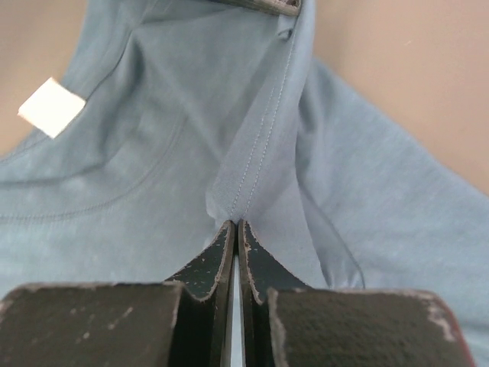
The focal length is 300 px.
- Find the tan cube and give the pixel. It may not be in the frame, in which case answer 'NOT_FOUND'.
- NOT_FOUND
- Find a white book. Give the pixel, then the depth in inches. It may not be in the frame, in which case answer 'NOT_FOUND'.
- NOT_FOUND
